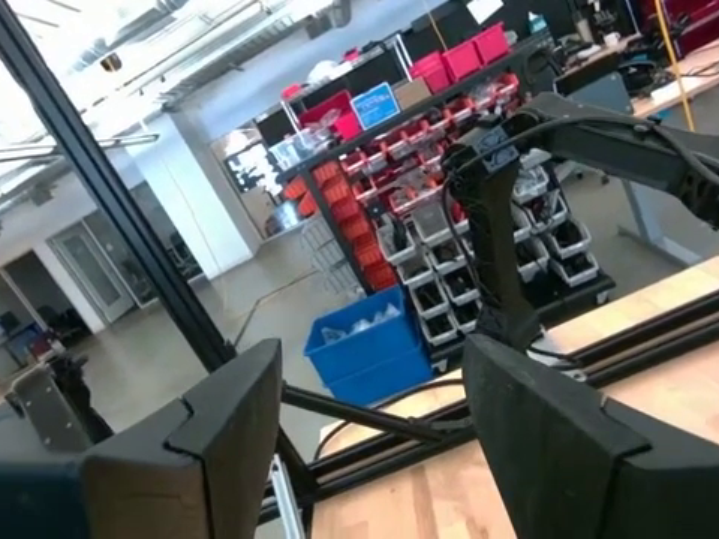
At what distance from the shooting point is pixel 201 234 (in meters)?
5.293

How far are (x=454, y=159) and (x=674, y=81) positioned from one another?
215.9 centimetres

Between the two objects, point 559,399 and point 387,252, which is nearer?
point 559,399

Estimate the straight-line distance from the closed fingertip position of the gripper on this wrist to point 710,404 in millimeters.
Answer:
638

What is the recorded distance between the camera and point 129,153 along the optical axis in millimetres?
5055

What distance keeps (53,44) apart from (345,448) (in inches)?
160.27

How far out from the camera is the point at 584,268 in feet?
7.660

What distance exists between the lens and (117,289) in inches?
208.32

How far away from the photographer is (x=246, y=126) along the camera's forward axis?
5.035m

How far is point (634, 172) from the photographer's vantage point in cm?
41.3

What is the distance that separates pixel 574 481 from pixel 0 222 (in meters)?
6.019

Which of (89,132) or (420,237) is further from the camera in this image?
(420,237)

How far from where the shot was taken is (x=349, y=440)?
0.824 m

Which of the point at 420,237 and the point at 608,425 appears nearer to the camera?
the point at 608,425

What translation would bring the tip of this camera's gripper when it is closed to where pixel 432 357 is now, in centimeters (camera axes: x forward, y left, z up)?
(231.5, -35.0, -41.4)

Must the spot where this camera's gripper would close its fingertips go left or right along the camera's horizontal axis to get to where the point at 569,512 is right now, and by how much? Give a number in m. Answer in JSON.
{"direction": "right", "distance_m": 0.027}

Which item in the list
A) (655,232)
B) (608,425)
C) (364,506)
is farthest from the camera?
(655,232)

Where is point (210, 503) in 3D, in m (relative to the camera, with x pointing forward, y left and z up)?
(0.059, 0.019, -0.029)

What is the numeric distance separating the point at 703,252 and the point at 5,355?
597.8cm

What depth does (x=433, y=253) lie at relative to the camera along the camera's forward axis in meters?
2.351

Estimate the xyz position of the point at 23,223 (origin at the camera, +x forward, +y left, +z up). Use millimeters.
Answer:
(4781, 3527, 481)

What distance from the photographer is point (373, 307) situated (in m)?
2.645

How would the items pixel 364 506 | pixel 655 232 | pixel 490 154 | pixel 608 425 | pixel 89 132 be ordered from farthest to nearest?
pixel 655 232, pixel 364 506, pixel 89 132, pixel 490 154, pixel 608 425

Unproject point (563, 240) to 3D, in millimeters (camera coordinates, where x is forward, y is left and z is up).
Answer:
(2335, -951, 137)

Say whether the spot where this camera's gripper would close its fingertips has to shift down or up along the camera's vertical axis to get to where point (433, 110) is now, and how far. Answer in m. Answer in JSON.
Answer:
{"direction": "up", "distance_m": 0.743}

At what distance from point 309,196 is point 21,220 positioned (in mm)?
3795

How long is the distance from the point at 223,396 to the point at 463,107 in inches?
91.18
